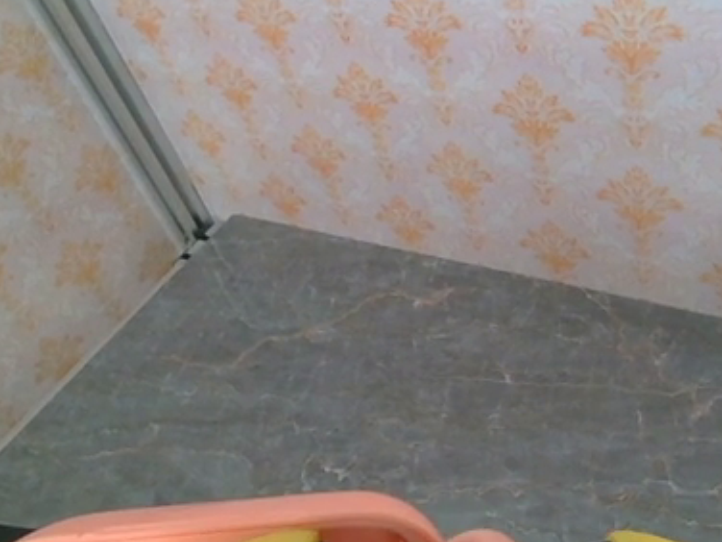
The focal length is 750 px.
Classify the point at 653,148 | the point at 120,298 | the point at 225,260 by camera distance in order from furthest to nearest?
the point at 120,298
the point at 225,260
the point at 653,148

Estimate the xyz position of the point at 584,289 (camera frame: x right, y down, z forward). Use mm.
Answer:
(179, 15, 584)

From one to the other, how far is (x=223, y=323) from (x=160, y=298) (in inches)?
3.54

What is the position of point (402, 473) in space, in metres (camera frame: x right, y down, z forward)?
(0.029, 0.140, 0.515)

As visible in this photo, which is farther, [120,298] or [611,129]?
[120,298]

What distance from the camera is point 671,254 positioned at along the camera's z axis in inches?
20.14

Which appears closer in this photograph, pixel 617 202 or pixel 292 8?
pixel 617 202

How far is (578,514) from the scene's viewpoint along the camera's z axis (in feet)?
1.482

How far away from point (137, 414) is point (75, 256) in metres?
0.207

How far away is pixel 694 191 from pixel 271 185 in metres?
0.410

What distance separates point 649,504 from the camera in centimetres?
44.0

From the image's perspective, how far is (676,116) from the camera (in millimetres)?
437

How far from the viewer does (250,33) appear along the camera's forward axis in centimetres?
60.9

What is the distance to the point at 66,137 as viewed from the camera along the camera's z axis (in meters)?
0.737

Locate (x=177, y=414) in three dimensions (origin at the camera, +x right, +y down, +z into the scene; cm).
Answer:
(-14.5, 11.5, 62.4)

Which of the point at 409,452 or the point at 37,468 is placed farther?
the point at 37,468

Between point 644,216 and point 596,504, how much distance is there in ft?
0.649

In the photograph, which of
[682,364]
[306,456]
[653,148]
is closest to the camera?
[653,148]

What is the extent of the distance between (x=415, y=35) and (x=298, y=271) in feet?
0.892

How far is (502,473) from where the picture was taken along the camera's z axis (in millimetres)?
490

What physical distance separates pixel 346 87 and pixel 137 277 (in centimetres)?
36.2

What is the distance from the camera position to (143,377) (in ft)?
2.201

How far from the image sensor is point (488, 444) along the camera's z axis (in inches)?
20.05
